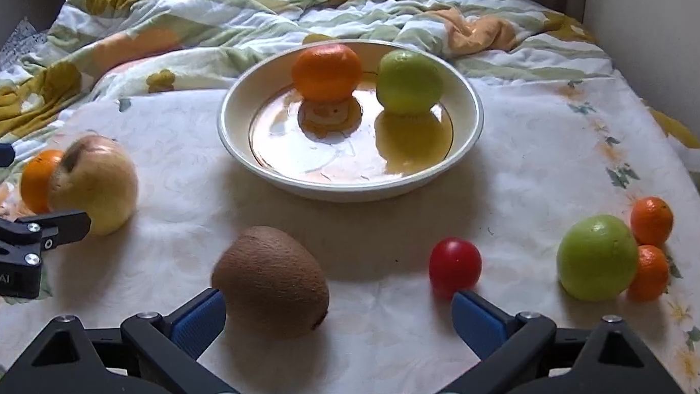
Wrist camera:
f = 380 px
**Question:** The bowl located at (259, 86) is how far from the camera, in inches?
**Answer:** about 12.1 inches

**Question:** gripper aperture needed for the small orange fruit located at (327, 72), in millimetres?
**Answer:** about 57 millimetres

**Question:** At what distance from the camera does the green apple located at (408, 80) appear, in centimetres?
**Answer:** about 26.1 centimetres

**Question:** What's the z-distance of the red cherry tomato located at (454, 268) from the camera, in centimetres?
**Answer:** about 18.5 centimetres

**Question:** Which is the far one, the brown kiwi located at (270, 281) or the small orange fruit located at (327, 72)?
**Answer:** the small orange fruit

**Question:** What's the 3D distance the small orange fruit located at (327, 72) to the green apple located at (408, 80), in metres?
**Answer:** about 0.065 metres

